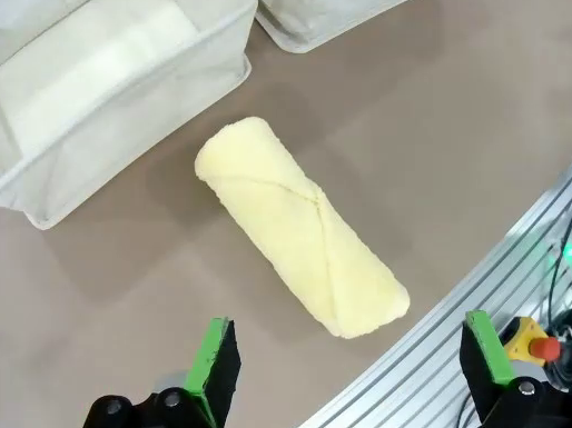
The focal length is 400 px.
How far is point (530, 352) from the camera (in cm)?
50.7
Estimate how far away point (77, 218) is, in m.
0.355
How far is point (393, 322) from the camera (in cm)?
41.5
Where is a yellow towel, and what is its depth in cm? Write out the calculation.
Position in the image: (342, 284)
Edges: (217, 134), (379, 326)
Size in the image = sqrt((379 - 217)^2 + (326 - 134)^2) = 251 px
Real size: about 22.0 cm
Distance = focal length * real size / size in the image = 400 * 22.0 / 251 = 35.1 cm
